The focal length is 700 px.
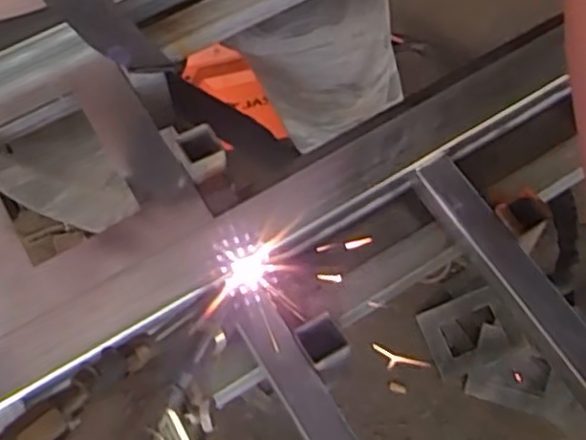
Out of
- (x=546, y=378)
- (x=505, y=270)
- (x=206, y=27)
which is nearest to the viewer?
(x=505, y=270)

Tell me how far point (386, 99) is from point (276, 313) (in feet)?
2.03

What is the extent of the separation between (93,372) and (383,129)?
190mm

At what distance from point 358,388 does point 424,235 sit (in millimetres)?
733

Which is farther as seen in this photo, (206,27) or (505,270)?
(206,27)

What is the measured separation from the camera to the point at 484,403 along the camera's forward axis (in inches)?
41.85

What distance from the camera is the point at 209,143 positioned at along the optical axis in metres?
0.37

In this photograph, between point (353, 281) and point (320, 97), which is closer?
point (353, 281)

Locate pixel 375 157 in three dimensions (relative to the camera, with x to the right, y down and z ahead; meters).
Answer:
(0.043, -0.032, 0.364)

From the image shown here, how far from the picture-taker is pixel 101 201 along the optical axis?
2.416ft

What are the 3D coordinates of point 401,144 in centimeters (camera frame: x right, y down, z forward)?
(5.7, -3.9, 36.8)

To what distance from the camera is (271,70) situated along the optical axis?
0.82 m

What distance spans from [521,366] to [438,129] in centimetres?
75.3

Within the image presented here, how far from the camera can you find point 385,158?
0.36m

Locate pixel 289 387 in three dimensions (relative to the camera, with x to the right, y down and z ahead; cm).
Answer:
(-0.2, 7.7, 32.3)

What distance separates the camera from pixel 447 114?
0.38 m

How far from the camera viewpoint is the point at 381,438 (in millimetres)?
1036

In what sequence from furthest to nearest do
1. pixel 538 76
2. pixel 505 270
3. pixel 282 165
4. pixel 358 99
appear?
1. pixel 358 99
2. pixel 282 165
3. pixel 538 76
4. pixel 505 270

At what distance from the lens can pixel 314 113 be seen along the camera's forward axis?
0.86 metres

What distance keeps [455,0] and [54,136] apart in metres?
1.02

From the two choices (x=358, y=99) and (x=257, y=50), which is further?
(x=358, y=99)

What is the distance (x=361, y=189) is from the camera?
360mm

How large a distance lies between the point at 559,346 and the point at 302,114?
59.2 cm
